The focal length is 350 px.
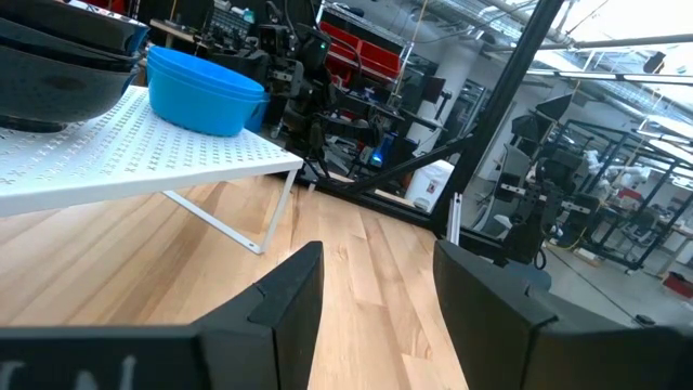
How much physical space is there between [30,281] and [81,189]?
0.159 meters

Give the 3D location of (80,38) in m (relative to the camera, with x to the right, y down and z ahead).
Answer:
(-0.151, -0.090, 0.195)

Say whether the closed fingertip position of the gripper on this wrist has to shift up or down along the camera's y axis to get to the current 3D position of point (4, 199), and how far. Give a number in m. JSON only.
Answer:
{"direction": "up", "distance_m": 0.018}

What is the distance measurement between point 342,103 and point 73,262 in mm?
590

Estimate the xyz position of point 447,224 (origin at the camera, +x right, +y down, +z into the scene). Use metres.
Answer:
(0.221, 0.059, 0.787)

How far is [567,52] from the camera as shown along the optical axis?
4353 mm

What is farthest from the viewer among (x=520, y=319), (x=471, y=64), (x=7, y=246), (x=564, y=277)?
(x=471, y=64)

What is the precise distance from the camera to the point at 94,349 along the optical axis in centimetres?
3.5

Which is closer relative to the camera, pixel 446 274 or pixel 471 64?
pixel 446 274

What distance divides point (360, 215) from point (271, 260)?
315 mm

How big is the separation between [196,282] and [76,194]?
192 millimetres

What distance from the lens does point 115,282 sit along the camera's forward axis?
0.315 meters

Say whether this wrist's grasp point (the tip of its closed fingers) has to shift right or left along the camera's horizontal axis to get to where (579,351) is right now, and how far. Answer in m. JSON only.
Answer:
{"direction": "right", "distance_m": 0.022}

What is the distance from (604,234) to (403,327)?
4.933m

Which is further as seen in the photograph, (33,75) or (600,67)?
(600,67)

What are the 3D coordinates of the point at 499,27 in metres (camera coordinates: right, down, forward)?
(1.887, -2.144, 4.364)

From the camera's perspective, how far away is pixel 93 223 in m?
0.373

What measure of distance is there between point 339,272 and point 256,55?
36.3 cm

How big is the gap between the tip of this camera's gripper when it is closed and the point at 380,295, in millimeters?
392

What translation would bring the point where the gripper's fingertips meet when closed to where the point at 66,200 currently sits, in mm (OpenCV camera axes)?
(-162, -18, 77)

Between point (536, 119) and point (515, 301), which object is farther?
point (536, 119)

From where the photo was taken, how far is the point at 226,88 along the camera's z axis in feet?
1.100

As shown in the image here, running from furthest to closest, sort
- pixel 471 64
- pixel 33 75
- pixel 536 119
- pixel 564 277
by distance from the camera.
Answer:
pixel 471 64 > pixel 536 119 > pixel 564 277 > pixel 33 75

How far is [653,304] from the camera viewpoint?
12.853 feet

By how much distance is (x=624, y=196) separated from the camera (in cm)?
413.0

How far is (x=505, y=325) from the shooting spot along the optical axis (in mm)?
67

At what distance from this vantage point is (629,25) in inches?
153.92
